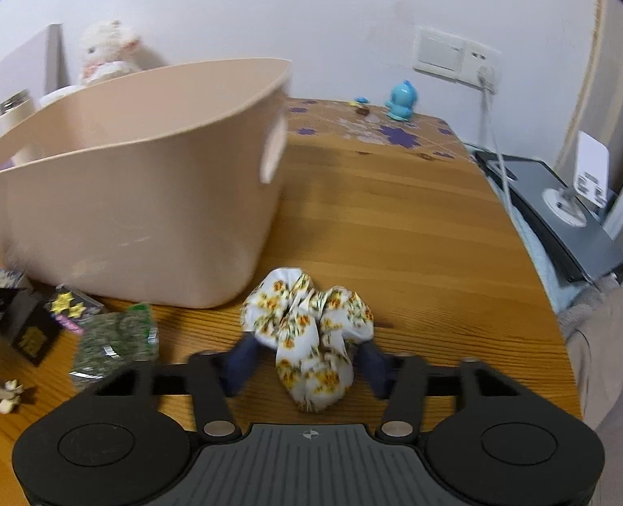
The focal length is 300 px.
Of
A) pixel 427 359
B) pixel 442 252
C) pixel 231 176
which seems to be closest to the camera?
pixel 231 176

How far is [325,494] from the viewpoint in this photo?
0.124 ft

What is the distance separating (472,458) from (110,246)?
162 millimetres

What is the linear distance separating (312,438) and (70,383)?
0.584 feet

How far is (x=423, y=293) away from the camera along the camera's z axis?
19.9 cm

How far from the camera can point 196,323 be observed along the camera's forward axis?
0.17 meters

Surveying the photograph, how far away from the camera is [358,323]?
0.13 meters

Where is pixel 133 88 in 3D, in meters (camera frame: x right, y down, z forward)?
(-0.188, -0.178, 0.244)

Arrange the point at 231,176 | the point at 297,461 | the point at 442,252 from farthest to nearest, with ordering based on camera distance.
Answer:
the point at 442,252 > the point at 231,176 > the point at 297,461

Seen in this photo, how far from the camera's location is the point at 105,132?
274 mm

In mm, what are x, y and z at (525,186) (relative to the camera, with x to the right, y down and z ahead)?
(364, -120, 413)

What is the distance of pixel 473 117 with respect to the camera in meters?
0.50

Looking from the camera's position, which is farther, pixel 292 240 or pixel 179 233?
pixel 292 240

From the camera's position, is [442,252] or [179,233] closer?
[179,233]

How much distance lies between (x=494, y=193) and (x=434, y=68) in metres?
0.30

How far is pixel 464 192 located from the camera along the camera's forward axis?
303 mm

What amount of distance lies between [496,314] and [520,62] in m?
0.54

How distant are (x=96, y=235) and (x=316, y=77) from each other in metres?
0.50

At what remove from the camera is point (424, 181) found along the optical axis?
0.31 meters

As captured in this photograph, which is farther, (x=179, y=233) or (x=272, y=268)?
(x=272, y=268)

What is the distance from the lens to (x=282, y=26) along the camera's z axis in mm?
425

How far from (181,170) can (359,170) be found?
243 millimetres

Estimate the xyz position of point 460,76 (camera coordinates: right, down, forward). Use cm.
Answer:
(27.6, -33.6, 44.3)
